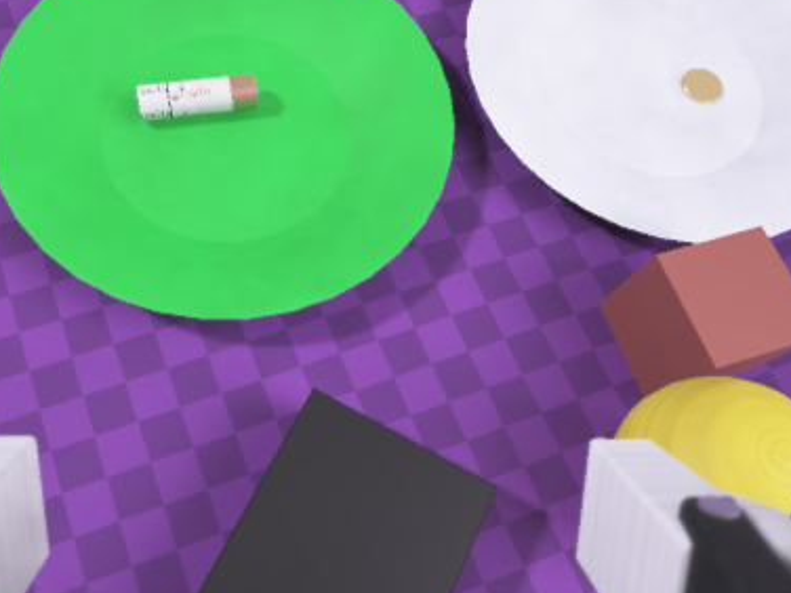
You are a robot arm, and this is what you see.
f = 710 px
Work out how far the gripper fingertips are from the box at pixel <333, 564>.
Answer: 4.6 in.
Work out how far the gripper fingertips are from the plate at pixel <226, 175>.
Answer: 8.3 in.
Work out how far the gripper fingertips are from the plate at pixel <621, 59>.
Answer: 12.3 in.
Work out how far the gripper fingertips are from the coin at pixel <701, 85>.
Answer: 12.7 in.
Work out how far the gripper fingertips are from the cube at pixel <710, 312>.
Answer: 7.8 in.
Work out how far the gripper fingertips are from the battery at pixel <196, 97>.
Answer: 9.0 in.
